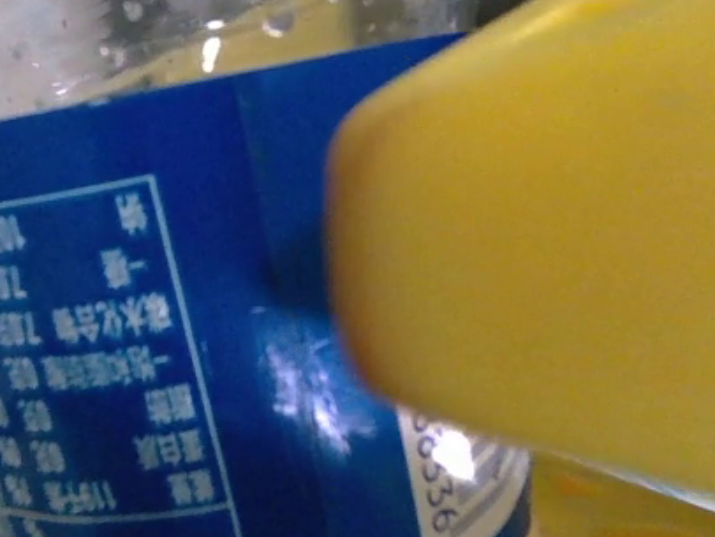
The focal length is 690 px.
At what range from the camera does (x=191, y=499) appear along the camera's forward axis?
2.01 inches

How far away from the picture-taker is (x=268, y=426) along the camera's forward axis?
0.170ft

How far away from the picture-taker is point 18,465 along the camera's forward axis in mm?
51

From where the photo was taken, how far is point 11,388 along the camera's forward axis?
0.165ft

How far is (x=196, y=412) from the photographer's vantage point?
0.166 ft

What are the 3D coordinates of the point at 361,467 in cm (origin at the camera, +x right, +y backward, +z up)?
(0.0, -5.4, -1.5)

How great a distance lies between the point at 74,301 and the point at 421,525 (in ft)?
0.105

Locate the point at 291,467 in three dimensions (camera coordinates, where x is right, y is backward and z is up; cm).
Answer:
(-0.5, -5.2, -1.5)

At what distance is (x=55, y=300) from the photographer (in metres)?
0.049

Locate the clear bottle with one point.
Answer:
(140, 18)

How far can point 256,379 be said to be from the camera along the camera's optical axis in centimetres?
5.1

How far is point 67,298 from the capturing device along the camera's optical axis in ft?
0.159

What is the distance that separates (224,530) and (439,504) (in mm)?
17

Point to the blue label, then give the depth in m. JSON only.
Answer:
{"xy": [87, 388], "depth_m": 0.050}
